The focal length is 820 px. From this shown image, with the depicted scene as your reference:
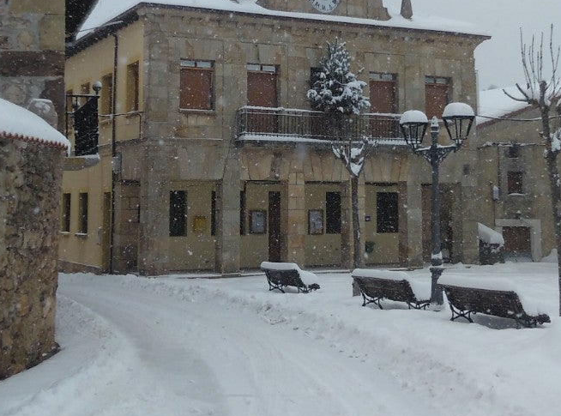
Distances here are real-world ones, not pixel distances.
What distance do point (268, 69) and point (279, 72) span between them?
1.17 ft

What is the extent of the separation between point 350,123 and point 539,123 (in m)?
10.7

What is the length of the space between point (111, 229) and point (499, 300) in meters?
15.1

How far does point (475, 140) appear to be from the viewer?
27.6 meters

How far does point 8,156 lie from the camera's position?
851 cm

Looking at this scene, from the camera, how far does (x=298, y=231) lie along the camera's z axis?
2478 cm

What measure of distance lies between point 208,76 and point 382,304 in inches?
437

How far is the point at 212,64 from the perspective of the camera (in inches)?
935

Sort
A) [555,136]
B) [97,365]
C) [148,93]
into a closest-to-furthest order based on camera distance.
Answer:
[97,365]
[555,136]
[148,93]

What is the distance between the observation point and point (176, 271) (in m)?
23.6

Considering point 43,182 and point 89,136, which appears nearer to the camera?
point 43,182

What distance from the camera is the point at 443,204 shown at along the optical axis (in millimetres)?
27777

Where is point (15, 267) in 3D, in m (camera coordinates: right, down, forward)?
(-2.89, 0.62, 8.99)

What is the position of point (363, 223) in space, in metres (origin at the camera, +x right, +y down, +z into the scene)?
(2.66, 0.44, 26.47)

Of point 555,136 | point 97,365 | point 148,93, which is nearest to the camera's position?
point 97,365

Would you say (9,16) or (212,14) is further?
(212,14)

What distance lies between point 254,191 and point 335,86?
13.5 ft

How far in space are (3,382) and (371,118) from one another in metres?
18.9

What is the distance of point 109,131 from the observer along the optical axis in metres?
25.1

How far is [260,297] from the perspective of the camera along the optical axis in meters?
16.7

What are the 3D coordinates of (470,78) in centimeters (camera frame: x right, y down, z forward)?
(637, -436, 2706)

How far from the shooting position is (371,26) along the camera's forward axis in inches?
1001

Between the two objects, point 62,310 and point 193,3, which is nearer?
point 62,310
